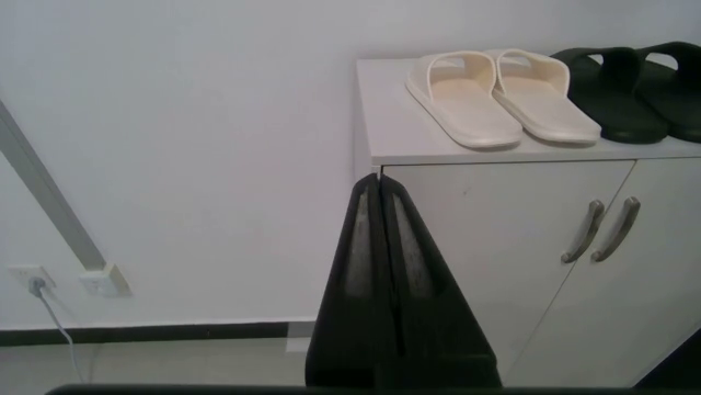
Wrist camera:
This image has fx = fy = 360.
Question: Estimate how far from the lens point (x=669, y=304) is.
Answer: about 457 mm

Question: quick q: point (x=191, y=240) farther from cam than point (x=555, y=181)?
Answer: yes

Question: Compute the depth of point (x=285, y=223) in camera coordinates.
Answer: about 649 mm

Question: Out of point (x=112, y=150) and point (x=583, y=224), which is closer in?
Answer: point (x=583, y=224)

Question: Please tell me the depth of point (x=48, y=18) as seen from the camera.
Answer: about 438 mm

